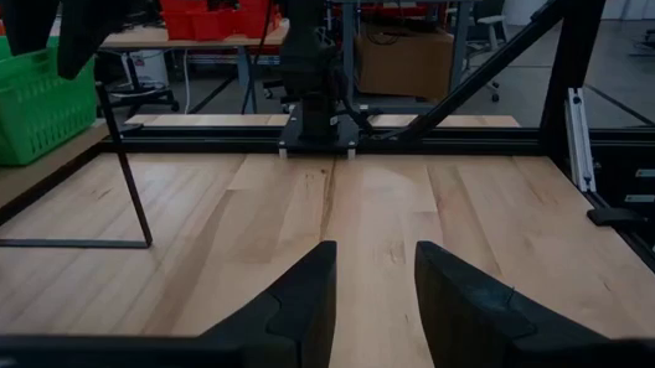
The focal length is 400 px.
1. Depth check: which is nearer the camera, the surface at (75, 274) or the surface at (641, 146)? Tell me briefly.
The surface at (75, 274).
2. Depth check: which is nearer the camera, the surface at (391, 166) or the surface at (215, 76)? Tell me briefly.
The surface at (391, 166).
3. Depth check: which is nearer the camera, the surface at (526, 39) or the surface at (505, 104)? Tell me briefly.
The surface at (526, 39).
4. I need the actual distance from the surface at (149, 31) to the surface at (215, 76), not the on-screen one. In inches, please. No need to be exact. Tell me briefly.
Around 65in, point to point.
5. Find the real distance, not the image one, between the surface at (75, 274) and the surface at (505, 104). In inches, please. No need to be exact. Tell me briefly.
I get 136in.
